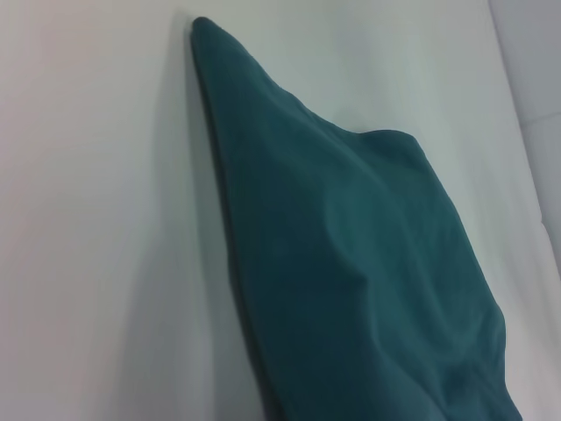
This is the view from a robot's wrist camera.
true distance point (504, 67) to point (112, 182) (cm): 102.0
true distance point (546, 383) to point (550, 108) (cm): 56.1
true distance point (415, 42) to point (59, 92) (cm): 48.1
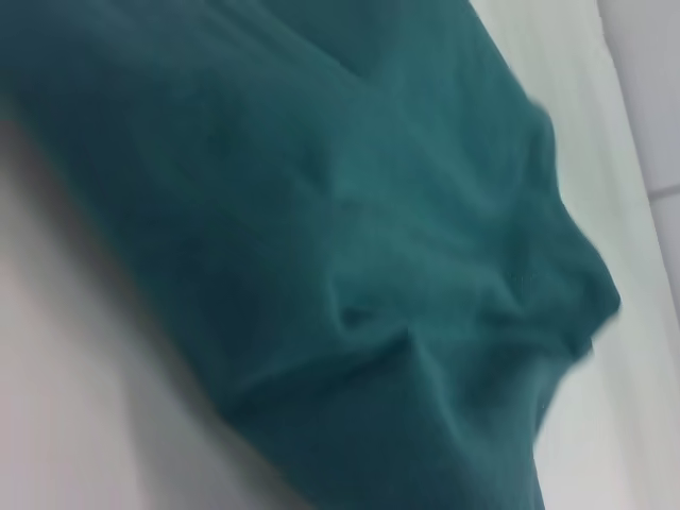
true distance point (108, 439) to point (338, 308) (cm): 7.1
true distance point (184, 62) to point (295, 40) (cm): 4.1
true distance point (675, 259) to point (81, 257) (cm): 72.1
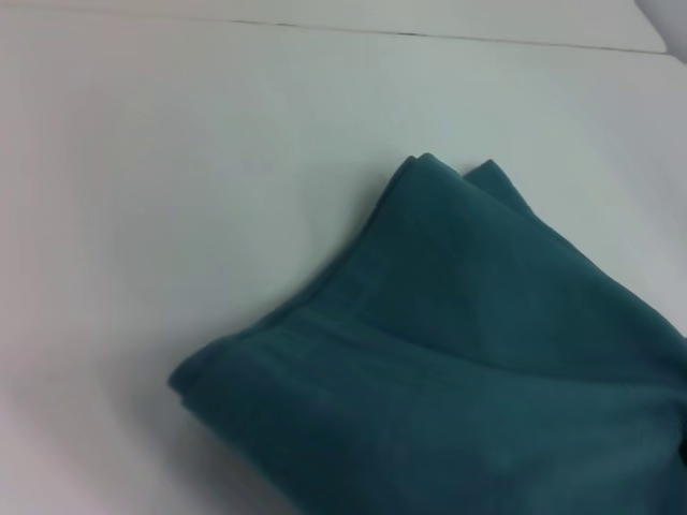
true distance point (214, 171) to point (199, 31) (cm): 9.6
true distance point (320, 456) to point (599, 354) (cm): 17.3
true distance point (544, 302) to point (666, 117) (cm): 41.1
